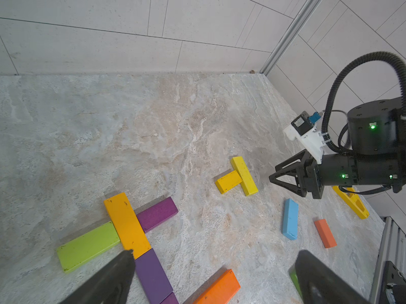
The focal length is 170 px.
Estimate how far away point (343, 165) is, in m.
0.29
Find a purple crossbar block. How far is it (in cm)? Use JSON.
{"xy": [157, 214], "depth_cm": 26.1}
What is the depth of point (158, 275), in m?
0.22
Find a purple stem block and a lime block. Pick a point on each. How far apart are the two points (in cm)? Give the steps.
Purple stem block: at (152, 273), depth ≈ 22.2 cm
Lime block: at (87, 246), depth ≈ 20.8 cm
Gap across the image ≈ 8.4 cm
Depth gap = 22.2 − 20.8 = 1.4 cm
Straight-line distance = √(gap across the image² + depth gap²) = √(8.4² + 1.4²) = 8.5 cm
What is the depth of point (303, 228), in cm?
39.8
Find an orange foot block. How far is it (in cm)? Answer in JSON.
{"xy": [217, 288], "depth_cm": 24.8}
